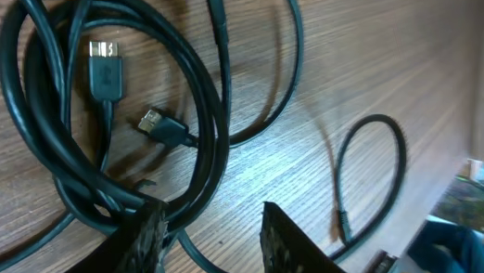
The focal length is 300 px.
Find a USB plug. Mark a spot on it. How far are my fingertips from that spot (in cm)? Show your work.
Where the fingertips would meet: pixel (212, 216), depth ≈ 9.5 cm
USB plug: pixel (107, 86), depth ≈ 13.8 cm
Forward = object depth − fingertip depth = 13.8 − 9.5 = 4.3 cm
Right of the fingertips ≈ -4.9 cm
Down from the fingertips ≈ -4.4 cm
Straight-line distance = √(forward² + right² + down²) = √(4.3² + (-4.9)² + (-4.4)²) = 7.9 cm
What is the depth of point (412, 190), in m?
0.431
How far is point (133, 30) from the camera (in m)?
0.150
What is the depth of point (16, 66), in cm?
10.9
